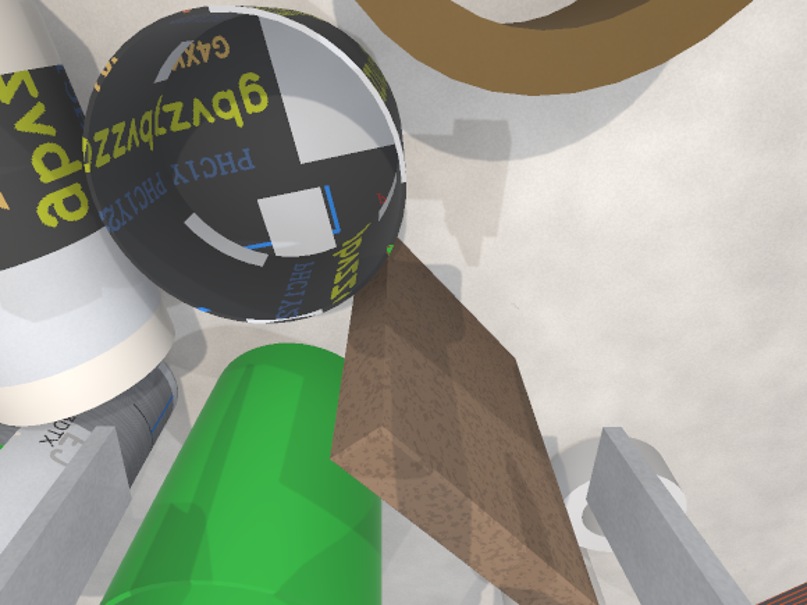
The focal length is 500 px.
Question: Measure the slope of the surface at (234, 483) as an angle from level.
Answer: 89°

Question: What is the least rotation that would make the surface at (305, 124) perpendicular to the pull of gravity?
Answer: 0°

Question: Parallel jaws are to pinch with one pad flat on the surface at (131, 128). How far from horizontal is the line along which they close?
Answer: 1°

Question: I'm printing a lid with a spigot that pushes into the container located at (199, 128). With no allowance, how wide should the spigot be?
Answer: 7.9cm

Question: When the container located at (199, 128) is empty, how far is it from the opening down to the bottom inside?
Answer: 4.1cm

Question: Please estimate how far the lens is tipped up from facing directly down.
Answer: 31°

